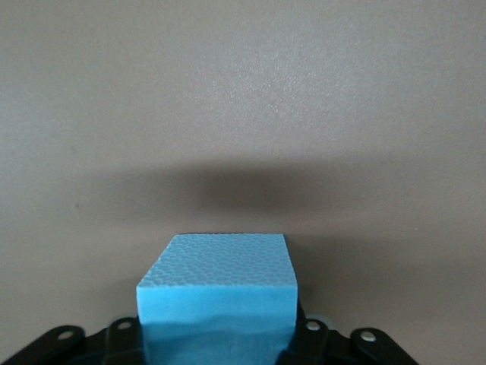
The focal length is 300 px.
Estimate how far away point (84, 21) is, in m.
0.14
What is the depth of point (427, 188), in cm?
14.7
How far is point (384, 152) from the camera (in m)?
0.14
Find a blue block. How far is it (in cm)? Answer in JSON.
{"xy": [216, 298], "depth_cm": 10.7}
